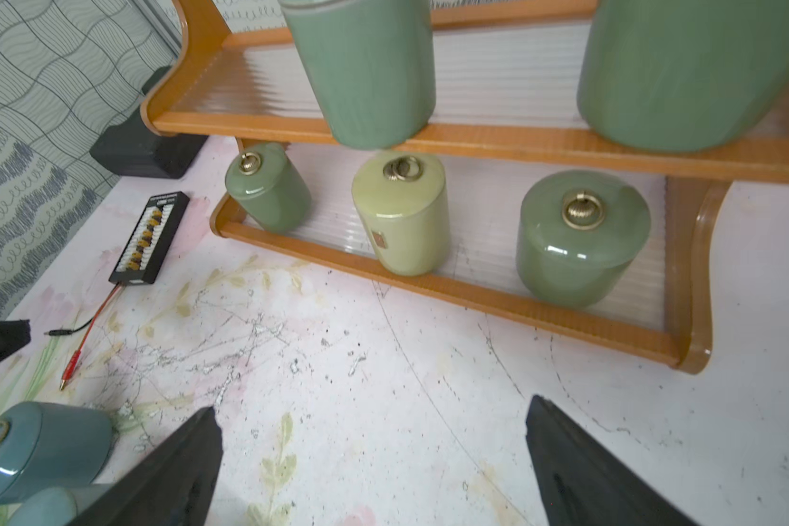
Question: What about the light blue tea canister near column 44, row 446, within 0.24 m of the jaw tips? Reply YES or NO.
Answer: NO

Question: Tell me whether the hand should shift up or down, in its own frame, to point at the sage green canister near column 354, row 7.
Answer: up

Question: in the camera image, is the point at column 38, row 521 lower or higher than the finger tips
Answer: lower

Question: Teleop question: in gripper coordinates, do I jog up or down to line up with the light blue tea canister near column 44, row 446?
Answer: down

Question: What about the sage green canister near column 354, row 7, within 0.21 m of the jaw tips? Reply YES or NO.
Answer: YES

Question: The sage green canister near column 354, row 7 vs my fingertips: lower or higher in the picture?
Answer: higher

